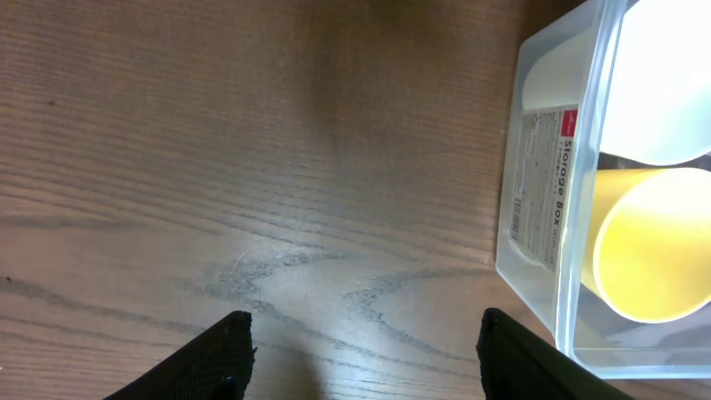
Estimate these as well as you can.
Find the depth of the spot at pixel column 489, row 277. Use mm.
It's roughly 266mm from the lens.
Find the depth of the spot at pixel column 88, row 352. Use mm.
It's roughly 254mm from the lens.
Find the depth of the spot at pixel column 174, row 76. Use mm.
It's roughly 223mm from the lens.
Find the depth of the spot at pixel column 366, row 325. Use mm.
It's roughly 266mm from the lens.
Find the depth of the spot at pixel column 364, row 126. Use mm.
It's roughly 238mm from the lens.
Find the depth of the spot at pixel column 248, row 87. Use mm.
It's roughly 227mm from the lens.
